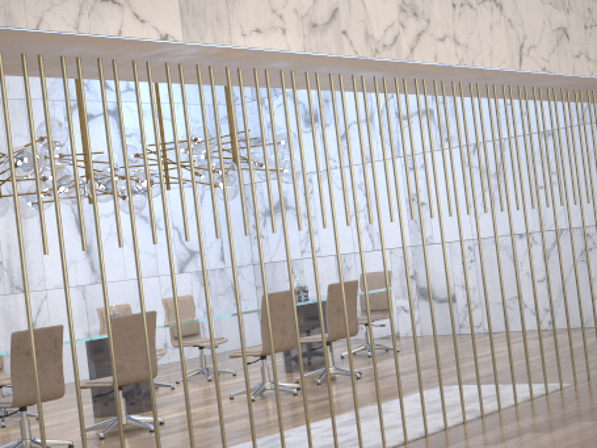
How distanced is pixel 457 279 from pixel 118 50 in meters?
10.2

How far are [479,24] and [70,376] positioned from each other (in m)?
8.73

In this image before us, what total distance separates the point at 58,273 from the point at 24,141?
178cm

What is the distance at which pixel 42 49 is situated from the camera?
585 centimetres

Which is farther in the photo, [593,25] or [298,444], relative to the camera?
[593,25]

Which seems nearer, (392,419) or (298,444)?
(298,444)

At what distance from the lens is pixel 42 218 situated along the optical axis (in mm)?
5622

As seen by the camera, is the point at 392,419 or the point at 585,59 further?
the point at 585,59

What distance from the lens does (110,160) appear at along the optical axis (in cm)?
599

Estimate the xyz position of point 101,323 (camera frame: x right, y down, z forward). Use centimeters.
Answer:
(-210, 107, 1237)

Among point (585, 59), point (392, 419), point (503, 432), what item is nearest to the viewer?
point (503, 432)

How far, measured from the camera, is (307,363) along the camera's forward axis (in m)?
13.2

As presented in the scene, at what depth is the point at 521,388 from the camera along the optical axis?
31.6 feet

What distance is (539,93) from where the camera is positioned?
956 cm

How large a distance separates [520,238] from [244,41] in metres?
9.24

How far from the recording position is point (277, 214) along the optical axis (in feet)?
58.2

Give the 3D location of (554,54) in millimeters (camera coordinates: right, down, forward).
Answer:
(2014, -1333, 9228)

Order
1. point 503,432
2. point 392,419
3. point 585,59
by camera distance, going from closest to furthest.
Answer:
1. point 503,432
2. point 392,419
3. point 585,59

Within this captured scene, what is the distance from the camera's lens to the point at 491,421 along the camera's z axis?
8.22 meters

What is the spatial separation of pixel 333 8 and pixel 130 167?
17.6 feet

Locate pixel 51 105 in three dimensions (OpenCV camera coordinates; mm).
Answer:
(-3287, -1572, 15451)

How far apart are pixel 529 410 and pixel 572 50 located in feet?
9.75

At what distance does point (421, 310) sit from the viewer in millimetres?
16116
